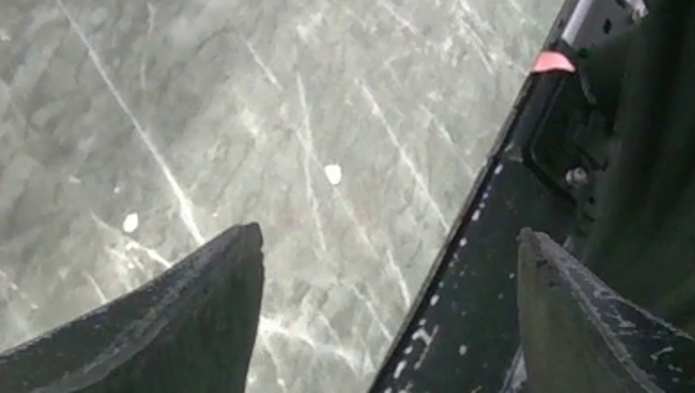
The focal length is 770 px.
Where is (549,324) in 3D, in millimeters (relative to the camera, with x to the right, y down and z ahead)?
(29, 18, 110)

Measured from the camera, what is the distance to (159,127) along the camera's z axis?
35.8cm

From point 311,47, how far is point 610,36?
0.25 metres

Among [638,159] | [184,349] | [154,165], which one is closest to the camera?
[184,349]

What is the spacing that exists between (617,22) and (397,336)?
31.5 cm

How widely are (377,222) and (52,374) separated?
0.32m

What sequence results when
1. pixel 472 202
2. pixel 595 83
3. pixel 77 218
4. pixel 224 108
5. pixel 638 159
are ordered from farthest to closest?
pixel 595 83 → pixel 472 202 → pixel 224 108 → pixel 77 218 → pixel 638 159

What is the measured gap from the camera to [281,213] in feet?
1.23

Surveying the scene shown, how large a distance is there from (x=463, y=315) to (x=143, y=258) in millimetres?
170

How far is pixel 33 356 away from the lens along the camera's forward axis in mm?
90

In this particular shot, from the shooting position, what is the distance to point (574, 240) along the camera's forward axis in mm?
465

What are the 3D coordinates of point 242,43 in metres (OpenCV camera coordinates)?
(-0.052, -0.078, 0.395)

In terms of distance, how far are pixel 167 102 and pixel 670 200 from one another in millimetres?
280

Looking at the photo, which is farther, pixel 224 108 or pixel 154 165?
pixel 224 108

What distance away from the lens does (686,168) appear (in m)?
0.12

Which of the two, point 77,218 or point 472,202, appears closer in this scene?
point 77,218

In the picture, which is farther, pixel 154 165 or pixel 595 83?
pixel 595 83

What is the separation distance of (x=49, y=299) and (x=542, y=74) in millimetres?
331

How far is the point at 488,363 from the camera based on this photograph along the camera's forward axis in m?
0.41

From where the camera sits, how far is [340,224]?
1.284 feet

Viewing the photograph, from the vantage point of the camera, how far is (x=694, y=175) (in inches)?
4.59

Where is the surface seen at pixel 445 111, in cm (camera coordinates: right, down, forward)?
(5.9, -5.1, 45.2)

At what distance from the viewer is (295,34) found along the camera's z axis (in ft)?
1.35
